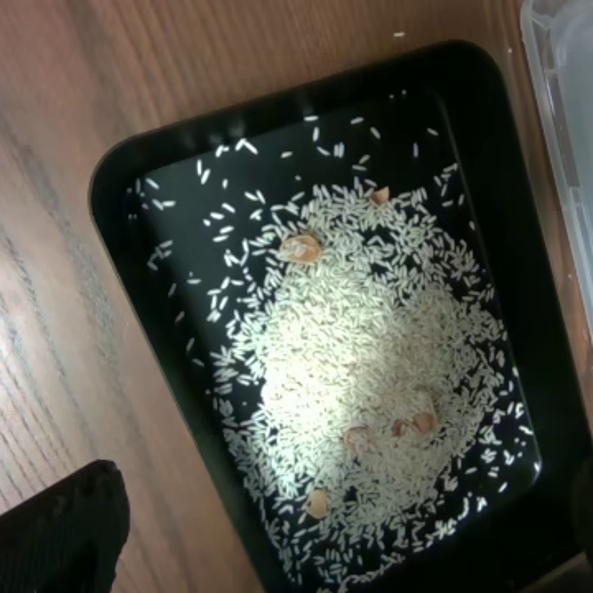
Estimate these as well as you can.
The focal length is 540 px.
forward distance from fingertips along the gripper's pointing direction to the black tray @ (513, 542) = 15.5 centimeters.
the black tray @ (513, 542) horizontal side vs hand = Right.
